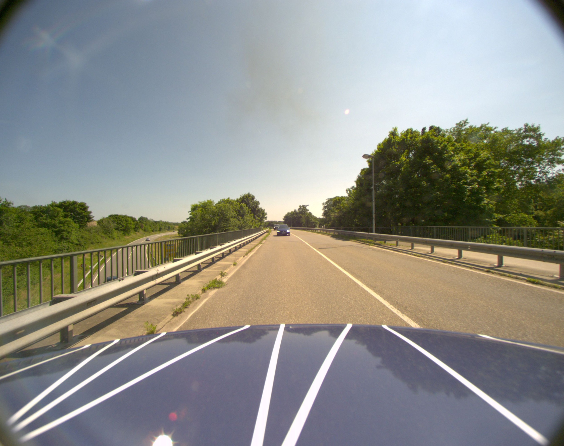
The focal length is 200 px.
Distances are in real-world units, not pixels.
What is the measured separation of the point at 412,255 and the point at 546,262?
4.33m

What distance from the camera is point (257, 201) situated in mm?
43910

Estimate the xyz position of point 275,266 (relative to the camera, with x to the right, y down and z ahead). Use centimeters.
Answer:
(-30, 163, 789)

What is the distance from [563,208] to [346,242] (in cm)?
4023

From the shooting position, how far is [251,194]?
143 feet

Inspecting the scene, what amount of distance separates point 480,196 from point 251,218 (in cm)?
2899

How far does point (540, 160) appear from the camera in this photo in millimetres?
25078

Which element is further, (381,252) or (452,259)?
(381,252)

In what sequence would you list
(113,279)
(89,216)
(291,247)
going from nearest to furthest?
(113,279), (291,247), (89,216)

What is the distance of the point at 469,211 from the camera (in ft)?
51.5

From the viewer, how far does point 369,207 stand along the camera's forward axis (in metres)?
22.2

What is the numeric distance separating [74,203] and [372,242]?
224 ft

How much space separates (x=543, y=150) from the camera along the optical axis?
23965 mm

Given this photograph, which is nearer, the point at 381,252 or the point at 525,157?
the point at 381,252

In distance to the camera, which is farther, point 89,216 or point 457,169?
point 89,216

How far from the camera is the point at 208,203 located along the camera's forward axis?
1243 inches

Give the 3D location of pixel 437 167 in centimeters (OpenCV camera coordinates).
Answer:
(1323, -496, 1698)

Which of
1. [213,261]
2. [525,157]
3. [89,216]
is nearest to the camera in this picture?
[213,261]

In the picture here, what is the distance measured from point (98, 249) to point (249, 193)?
5165 centimetres

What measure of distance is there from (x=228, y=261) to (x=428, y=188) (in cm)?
1729

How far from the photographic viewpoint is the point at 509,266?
21.1ft

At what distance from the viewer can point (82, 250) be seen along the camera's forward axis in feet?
152

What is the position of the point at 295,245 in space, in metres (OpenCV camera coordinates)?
(0.97, 1.55, 15.31)
